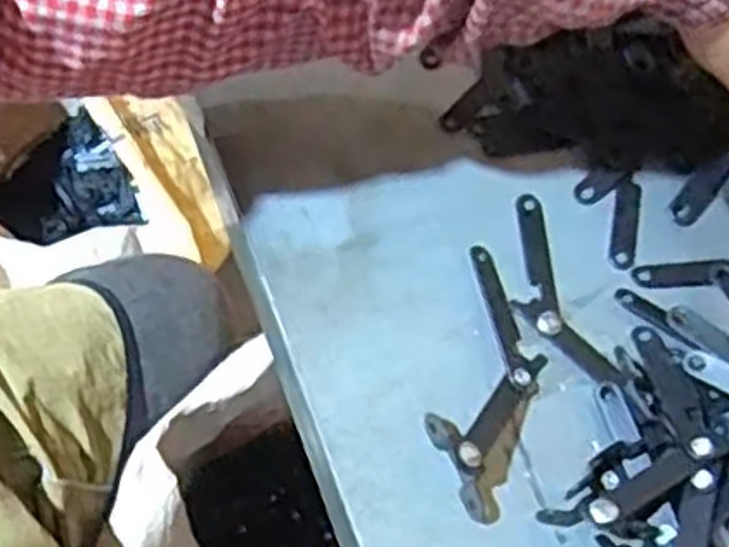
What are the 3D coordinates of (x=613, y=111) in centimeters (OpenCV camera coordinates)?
(8.7, -5.7, 36.7)

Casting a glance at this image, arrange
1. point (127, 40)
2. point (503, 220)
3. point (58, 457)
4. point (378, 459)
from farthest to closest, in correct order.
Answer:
point (58, 457)
point (503, 220)
point (378, 459)
point (127, 40)

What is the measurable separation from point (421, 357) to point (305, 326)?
3.9 cm

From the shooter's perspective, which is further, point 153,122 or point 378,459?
point 153,122

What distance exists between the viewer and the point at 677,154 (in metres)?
0.367

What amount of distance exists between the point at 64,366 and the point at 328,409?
29.3 centimetres

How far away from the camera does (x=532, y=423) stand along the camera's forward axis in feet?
1.080

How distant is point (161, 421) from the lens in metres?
0.594

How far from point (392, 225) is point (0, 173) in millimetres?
959

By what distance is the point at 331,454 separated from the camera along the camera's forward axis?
315mm

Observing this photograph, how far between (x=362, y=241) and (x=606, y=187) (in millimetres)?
89

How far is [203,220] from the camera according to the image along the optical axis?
3.536 feet

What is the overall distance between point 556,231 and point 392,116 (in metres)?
0.071

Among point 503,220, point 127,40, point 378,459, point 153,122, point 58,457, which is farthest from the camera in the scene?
point 153,122

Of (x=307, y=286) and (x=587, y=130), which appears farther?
(x=587, y=130)

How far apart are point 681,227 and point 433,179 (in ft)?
0.287

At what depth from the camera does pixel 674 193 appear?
0.367 metres

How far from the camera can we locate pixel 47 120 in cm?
123.0

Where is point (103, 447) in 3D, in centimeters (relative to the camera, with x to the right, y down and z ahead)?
(-15.5, 10.3, 58.1)

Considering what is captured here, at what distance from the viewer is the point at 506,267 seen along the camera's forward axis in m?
0.348

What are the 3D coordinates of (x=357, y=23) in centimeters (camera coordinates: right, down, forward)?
(-0.2, -7.1, 28.6)

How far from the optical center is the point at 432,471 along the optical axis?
1.037 feet

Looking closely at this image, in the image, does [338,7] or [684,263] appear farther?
[684,263]
